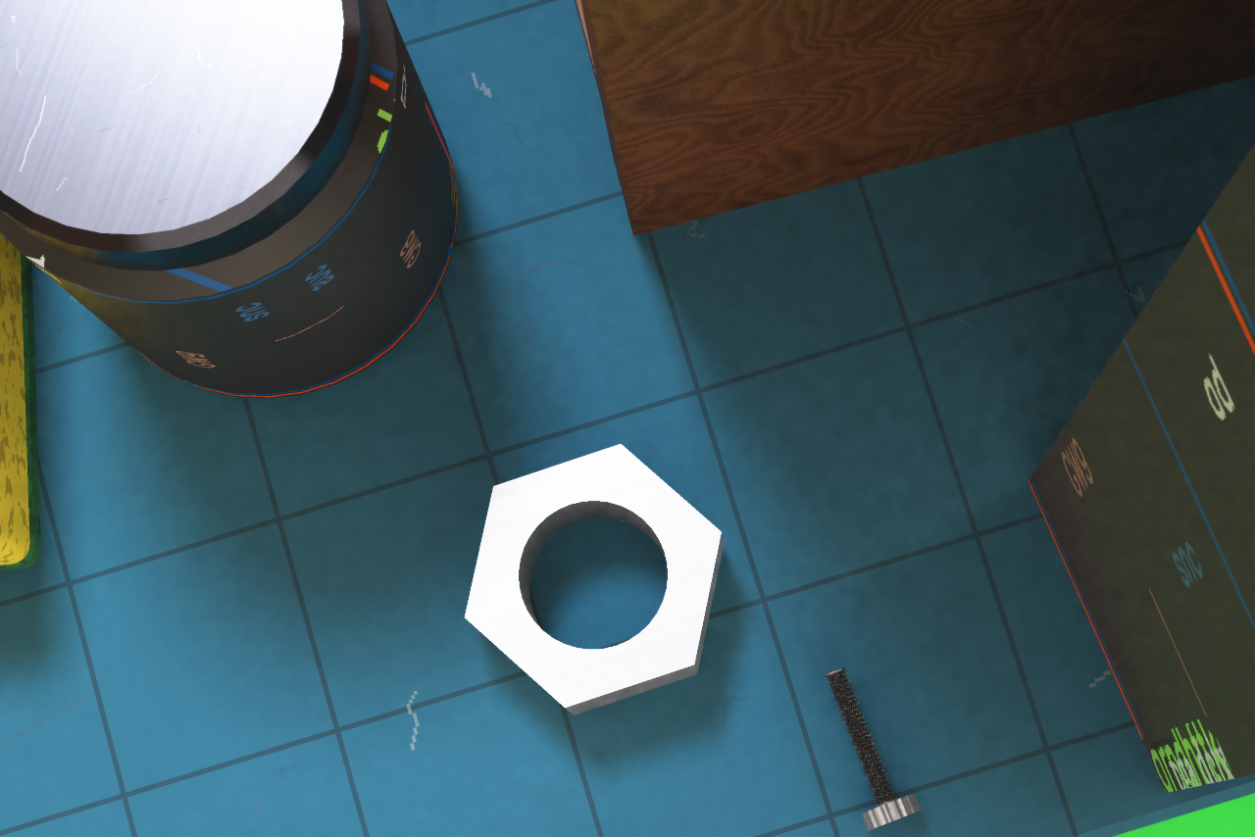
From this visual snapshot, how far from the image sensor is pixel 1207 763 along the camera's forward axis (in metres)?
0.382

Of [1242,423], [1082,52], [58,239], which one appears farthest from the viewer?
[1082,52]

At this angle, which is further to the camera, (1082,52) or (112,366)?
(112,366)

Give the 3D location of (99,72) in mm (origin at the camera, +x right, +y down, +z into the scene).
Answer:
(-73, -48, 354)

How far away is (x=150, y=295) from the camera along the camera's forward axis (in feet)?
1.209

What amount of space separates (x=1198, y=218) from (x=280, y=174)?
176 millimetres

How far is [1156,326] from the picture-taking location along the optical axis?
304mm

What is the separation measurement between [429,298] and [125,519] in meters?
0.066

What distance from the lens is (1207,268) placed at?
0.271 m

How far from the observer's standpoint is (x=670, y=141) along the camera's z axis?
401 millimetres

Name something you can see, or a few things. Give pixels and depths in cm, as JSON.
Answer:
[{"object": "nut", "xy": [566, 504], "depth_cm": 42.3}]

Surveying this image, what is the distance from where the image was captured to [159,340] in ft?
1.317

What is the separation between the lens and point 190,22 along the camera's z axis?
355 millimetres

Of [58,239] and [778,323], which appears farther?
[778,323]

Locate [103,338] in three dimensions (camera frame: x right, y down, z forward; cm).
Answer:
(-9.3, -1.4, 45.3)

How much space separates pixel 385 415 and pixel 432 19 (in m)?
0.073

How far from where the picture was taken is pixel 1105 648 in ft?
1.412

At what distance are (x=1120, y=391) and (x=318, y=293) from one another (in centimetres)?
12.4
